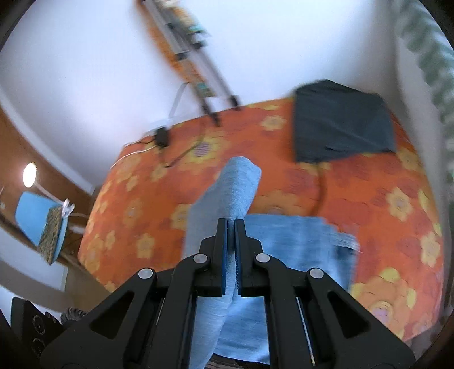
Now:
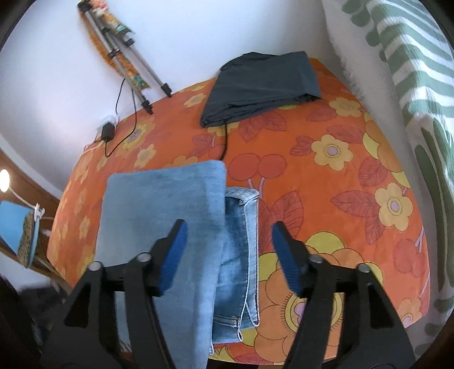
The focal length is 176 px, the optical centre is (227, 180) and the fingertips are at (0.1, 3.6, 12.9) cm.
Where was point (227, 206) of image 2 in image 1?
[340, 252]
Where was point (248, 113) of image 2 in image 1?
[339, 155]
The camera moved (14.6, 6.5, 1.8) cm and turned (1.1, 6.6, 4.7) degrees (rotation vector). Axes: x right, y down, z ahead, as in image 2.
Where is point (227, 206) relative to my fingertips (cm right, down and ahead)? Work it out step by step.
Match in image 1: (340, 252)
Lens distortion: too large to triangulate
Depth by eye ≈ 19.2 cm
Right of the camera = (x - centre x) × depth / focal length = (227 - 227) × 19.2 / 176 = 0.0 cm
Down from the camera = (y - centre y) × depth / focal length = (206 - 180) × 19.2 / 176 = 2.8 cm
From the fingertips = (right, down, depth) - fingertips = (0.0, 2.8, 19.2) - (0.1, 3.6, 12.9) = (-0.1, -0.8, 6.3) cm
Between the fingers? no
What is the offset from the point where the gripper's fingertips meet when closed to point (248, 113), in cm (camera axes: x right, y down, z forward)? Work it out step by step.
Match in image 1: (339, 155)
Lens distortion: too large to triangulate
Depth by eye ≈ 30.9 cm
Right of the camera ≈ 3.9 cm
Down from the camera ≈ -12.5 cm
From the fingertips = (right, down, depth) - fingertips = (3.9, -12.5, 30.9) - (0.1, 3.6, 12.9) = (3.8, -16.1, 18.0) cm
Between the fingers? no
